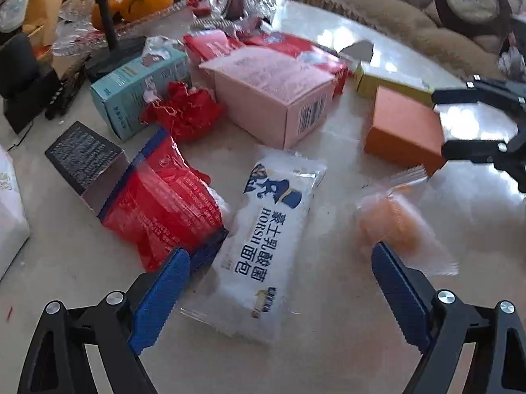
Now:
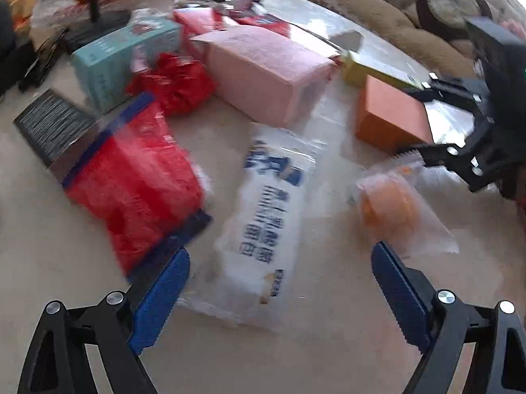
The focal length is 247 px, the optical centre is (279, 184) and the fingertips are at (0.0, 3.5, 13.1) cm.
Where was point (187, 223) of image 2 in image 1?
[207, 243]
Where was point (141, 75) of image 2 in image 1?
[153, 105]
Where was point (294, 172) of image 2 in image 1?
[291, 194]
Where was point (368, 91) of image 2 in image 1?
[376, 103]
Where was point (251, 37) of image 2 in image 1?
[253, 60]
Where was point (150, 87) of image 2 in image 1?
[162, 116]
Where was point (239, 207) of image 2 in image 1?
[236, 229]
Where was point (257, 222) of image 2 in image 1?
[253, 243]
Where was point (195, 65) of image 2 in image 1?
[201, 93]
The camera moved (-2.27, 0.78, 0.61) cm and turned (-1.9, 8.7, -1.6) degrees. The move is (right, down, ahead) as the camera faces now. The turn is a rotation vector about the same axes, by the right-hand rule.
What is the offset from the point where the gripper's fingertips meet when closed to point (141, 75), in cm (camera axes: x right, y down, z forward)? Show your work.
Match in image 1: (153, 105)
Lens distortion: too large to triangulate
Depth: about 13.9 cm
Right of the camera: about -9.6 cm
Down from the camera: about -7.6 cm
From the fingertips = (right, down, depth) - fingertips = (-9.6, -7.6, 13.9) - (0.0, 3.5, 13.1) = (-9.6, -11.1, 0.8) cm
Between the fingers? no
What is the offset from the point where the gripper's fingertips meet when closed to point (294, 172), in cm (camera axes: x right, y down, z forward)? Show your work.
Match in image 1: (291, 194)
Lens distortion: small
Without the rotation = (291, 194) rotated by (1.9, -8.7, 1.6) degrees = (253, 186)
Disparity in x = 253 - 294 = -41 px
Pixels from centre = 253 - 279 = -26 px
Depth = (focal length * move right - pixels from centre * move ahead) / disparity = (247 * (-2.27) - (-26) * 0.61) / (-41) = (-560.69 - (-15.86)) / (-41) = -544.83 / (-41) = 13.3 cm
Right of the camera = (x - centre x) * depth / focal length = (294 - 279) * 13.3 / 247 = 0.8 cm
Down from the camera = (y - centre y) * depth / focal length = (172 - 184) * 13.3 / 247 = -0.6 cm
From the fingertips = (right, down, depth) - fingertips = (0.8, -0.6, 13.3) - (0.0, 3.5, 13.1) = (0.8, -4.1, 0.2) cm
Between the fingers? no
